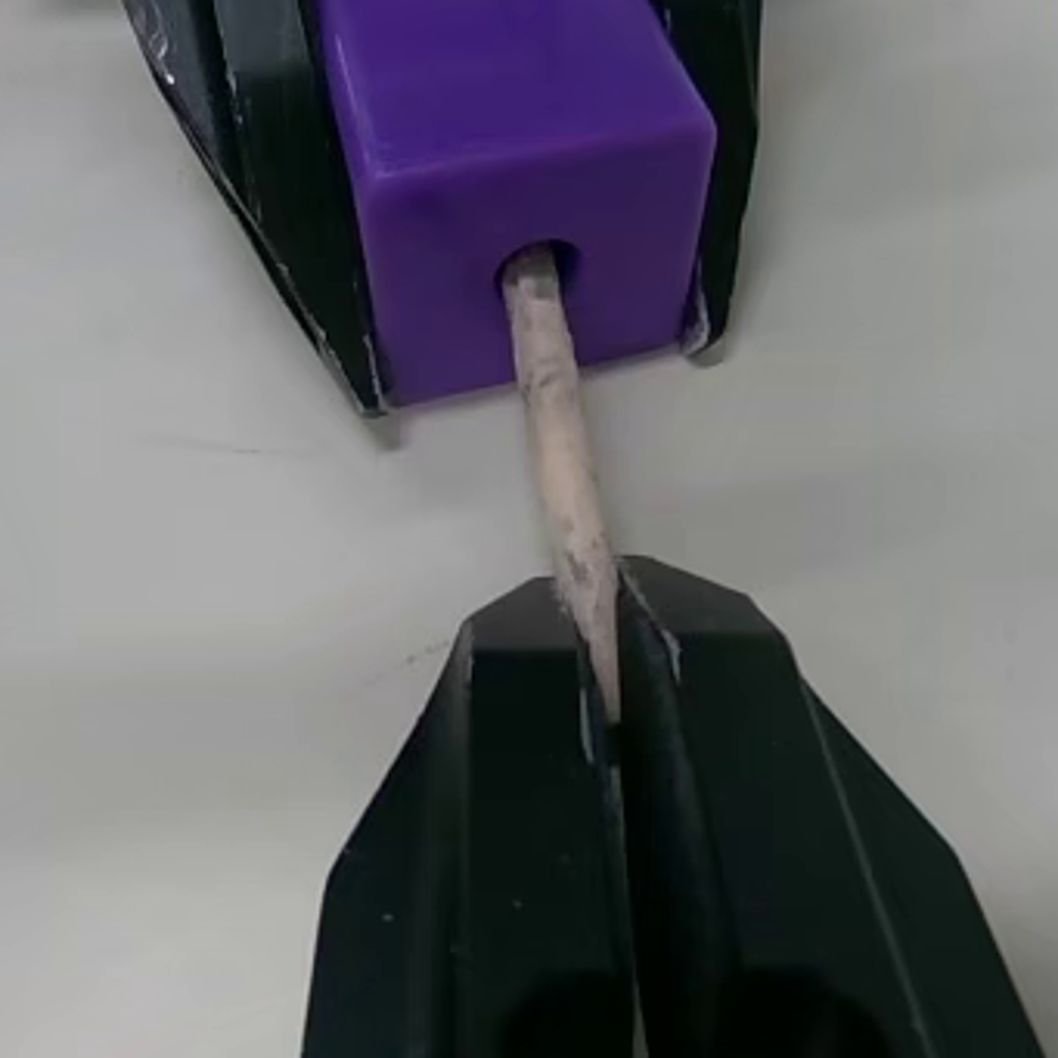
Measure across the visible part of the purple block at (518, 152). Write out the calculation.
Real span ≈ 2.9 cm
Edges: (354, 184), (708, 116)
Span in the image = √((708 - 354)² + (184 - 116)²) = 360 px
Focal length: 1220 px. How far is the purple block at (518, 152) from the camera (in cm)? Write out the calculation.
Depth = focal length · real span / span in the image = 1220 · 2.9 / 360 = 9.8 cm
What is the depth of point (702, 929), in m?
0.063
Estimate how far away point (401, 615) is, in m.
0.104
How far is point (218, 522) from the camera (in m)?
0.109
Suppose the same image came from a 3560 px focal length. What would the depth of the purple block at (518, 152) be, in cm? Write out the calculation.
Depth = focal length · real span / span in the image = 3560 · 2.9 / 360 = 28.7 cm
